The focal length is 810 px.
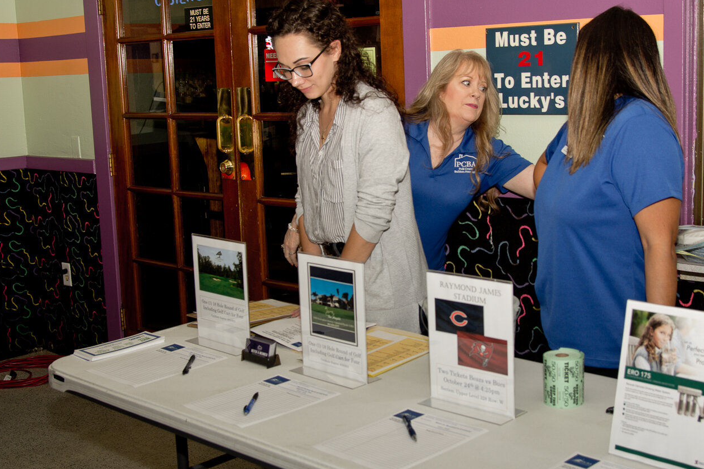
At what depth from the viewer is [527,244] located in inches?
123

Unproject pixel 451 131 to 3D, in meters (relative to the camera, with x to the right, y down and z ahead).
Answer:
(0.35, -0.37, 2.85)

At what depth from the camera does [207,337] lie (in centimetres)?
242

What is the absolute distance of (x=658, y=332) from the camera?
1.44m

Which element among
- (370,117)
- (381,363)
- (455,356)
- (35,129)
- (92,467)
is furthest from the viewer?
(35,129)

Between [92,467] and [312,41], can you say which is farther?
[92,467]

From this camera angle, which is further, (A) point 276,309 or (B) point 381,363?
(A) point 276,309

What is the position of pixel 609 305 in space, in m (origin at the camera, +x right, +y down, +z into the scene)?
(0.65, 0.18, 2.03)

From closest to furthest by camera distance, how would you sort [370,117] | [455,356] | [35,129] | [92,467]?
1. [455,356]
2. [370,117]
3. [92,467]
4. [35,129]

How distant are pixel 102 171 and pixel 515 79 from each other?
2.70m

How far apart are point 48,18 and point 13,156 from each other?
916 mm

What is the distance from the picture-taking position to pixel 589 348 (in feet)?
6.82

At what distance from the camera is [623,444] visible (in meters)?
1.51

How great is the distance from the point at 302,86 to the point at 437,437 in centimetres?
129

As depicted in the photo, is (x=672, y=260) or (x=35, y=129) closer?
(x=672, y=260)

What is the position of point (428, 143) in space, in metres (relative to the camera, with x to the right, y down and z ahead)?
(0.27, -0.32, 2.82)

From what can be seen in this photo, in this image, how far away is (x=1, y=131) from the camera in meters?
5.16

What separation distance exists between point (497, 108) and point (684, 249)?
0.83 meters

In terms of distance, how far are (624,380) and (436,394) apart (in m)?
0.48

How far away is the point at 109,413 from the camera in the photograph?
423 centimetres

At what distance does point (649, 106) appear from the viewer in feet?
6.34

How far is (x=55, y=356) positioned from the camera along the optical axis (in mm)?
5236

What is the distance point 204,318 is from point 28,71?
3.42 metres
